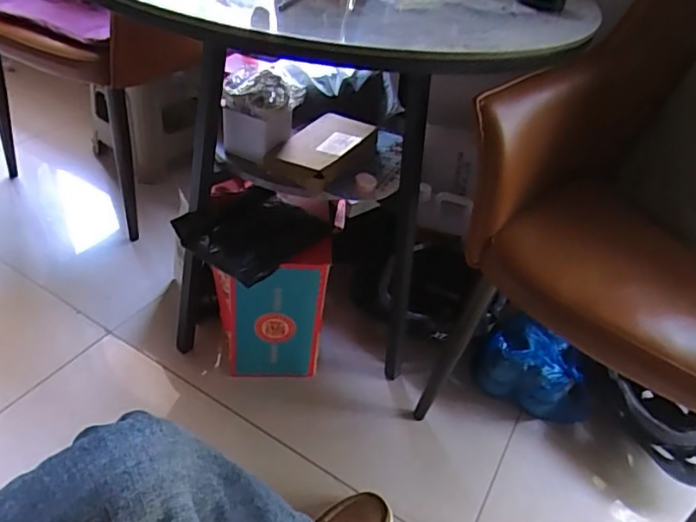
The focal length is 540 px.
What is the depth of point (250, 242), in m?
0.890
